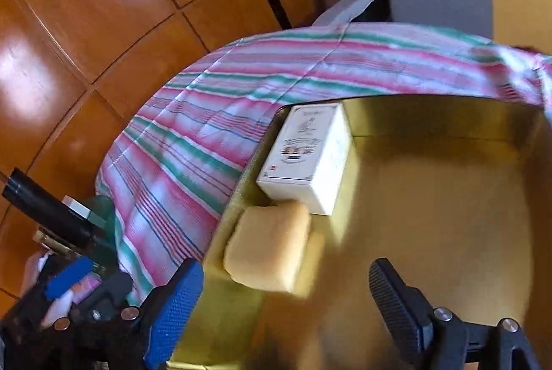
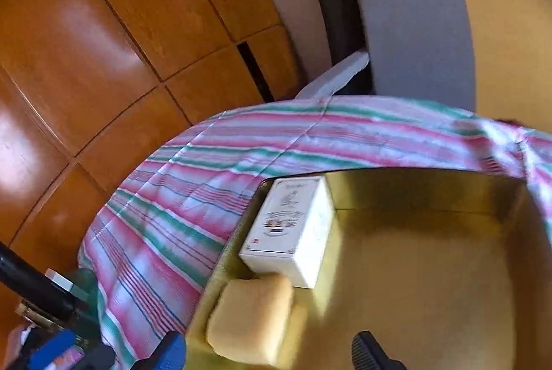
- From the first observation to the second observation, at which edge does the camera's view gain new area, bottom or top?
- top
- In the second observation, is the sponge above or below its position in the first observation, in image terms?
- below
